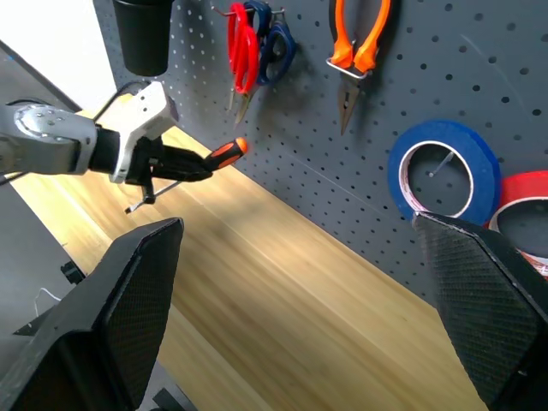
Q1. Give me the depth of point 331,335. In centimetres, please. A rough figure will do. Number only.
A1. 42

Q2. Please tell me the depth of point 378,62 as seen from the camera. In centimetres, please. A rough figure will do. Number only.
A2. 33

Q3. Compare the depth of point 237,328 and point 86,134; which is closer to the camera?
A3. point 86,134

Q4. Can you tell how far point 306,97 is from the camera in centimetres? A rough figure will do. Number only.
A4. 41

